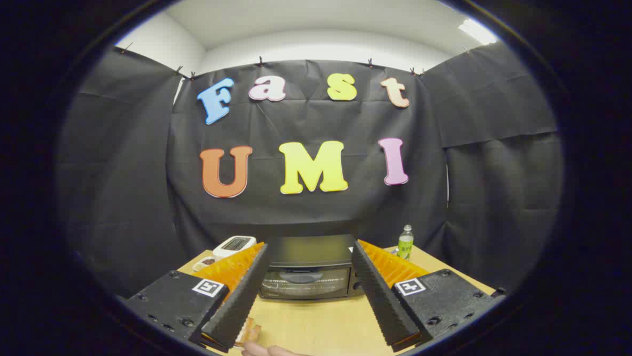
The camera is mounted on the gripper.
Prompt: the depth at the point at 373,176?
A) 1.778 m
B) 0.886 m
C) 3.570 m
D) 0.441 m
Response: B) 0.886 m

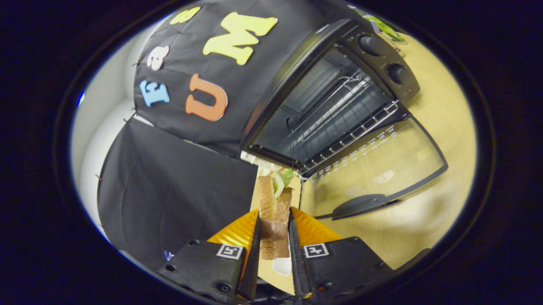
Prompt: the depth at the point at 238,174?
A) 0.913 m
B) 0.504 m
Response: A) 0.913 m

